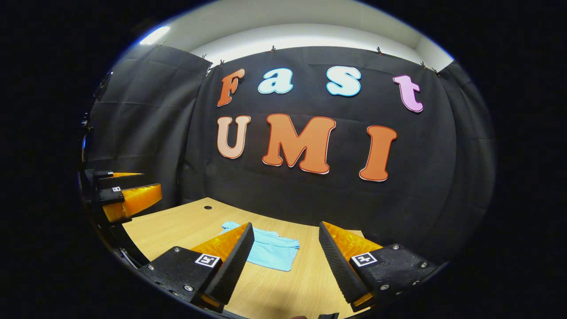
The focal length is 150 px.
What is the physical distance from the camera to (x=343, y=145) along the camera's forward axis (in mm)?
624

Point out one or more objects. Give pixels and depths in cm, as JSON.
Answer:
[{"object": "folded shirt", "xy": [270, 250], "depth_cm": 45.9}]

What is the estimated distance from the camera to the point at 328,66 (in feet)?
2.014

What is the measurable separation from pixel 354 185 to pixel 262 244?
52.0cm

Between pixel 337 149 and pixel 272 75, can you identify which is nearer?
pixel 337 149

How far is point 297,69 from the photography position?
2.204ft

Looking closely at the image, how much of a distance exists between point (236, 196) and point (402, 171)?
3.162 feet

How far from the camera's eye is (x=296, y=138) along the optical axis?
0.687 m

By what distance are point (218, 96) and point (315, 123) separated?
754 millimetres

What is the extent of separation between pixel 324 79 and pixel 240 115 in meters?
0.547

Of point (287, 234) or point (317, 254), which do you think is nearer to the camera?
point (317, 254)

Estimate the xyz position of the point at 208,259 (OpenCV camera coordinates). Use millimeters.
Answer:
(-49, 71, 61)

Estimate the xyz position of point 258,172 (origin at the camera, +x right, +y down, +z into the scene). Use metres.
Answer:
(-0.146, 0.057, 0.769)

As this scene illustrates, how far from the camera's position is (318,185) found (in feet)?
2.229

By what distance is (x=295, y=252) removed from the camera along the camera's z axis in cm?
46.8

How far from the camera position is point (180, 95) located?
716 mm

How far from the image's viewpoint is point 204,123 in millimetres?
866

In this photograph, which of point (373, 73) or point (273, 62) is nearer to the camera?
point (373, 73)
